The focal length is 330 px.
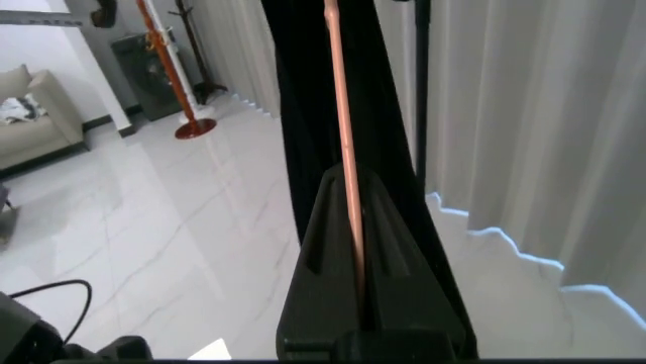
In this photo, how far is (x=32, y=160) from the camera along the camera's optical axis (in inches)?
109.30

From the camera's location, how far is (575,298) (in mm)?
1163

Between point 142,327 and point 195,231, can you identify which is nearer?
point 142,327

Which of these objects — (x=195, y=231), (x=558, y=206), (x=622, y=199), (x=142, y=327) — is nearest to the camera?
(x=622, y=199)

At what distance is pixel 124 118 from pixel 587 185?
3.554m

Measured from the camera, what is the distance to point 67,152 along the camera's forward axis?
298.7cm

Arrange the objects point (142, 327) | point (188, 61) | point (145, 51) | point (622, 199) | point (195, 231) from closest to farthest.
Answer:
1. point (622, 199)
2. point (142, 327)
3. point (195, 231)
4. point (145, 51)
5. point (188, 61)

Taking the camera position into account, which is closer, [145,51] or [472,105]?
[472,105]

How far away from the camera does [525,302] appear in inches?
47.03

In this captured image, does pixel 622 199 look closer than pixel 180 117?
Yes

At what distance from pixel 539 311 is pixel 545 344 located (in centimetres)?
11.8

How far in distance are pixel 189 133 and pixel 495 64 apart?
2.570 meters

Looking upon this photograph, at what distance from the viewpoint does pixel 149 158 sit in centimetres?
269.0

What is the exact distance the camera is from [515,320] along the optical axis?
115.8cm

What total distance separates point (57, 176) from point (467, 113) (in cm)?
320.0

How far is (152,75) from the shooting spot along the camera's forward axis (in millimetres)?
3160

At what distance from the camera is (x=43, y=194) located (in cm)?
253.5

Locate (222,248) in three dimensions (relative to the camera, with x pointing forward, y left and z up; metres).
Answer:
(1.715, 0.513, -0.344)

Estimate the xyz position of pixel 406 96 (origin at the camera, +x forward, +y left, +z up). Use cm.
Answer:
(143.3, -37.5, 37.6)

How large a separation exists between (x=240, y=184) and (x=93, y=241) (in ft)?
3.047

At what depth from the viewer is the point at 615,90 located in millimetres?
822

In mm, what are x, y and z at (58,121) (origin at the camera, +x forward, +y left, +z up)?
(2623, 2130, 491)

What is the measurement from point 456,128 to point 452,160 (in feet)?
0.505
